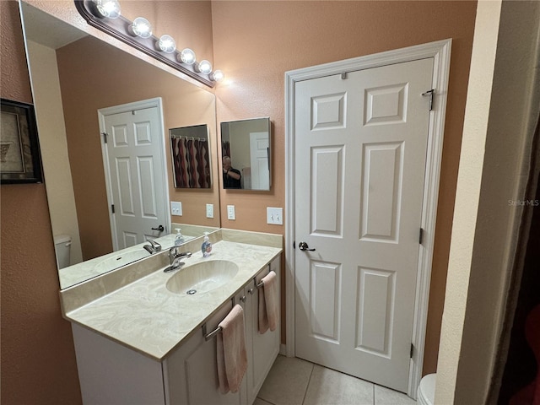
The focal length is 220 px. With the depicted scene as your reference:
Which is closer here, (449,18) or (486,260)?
(486,260)

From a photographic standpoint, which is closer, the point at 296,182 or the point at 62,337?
the point at 62,337

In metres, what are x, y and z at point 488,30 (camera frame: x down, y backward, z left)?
(-0.31, -0.41, -0.40)

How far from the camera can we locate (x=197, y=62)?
157 centimetres

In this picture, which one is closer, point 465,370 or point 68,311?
point 465,370

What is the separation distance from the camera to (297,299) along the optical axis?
66.6 inches

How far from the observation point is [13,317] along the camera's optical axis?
78 centimetres

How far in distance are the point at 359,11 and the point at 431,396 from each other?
2084mm

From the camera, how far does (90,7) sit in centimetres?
94

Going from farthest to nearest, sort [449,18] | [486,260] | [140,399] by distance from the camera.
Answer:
[449,18] → [140,399] → [486,260]

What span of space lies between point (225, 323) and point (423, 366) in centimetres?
134

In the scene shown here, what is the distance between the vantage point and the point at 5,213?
0.75 meters

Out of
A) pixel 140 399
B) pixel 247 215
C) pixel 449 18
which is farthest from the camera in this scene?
pixel 247 215

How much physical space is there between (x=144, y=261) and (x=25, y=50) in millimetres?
992

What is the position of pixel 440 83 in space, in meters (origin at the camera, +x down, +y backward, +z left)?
(-0.63, -1.18, -0.90)

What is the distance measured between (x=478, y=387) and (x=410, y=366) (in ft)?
4.27

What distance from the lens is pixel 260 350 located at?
1.40 meters

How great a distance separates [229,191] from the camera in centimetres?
181

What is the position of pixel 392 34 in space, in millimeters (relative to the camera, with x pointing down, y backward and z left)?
(-938, -1244, -684)

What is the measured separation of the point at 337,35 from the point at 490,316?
1.55 m

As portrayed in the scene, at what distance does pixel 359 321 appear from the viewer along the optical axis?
1.54 meters

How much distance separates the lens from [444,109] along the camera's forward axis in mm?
1181

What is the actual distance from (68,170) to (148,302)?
655 mm
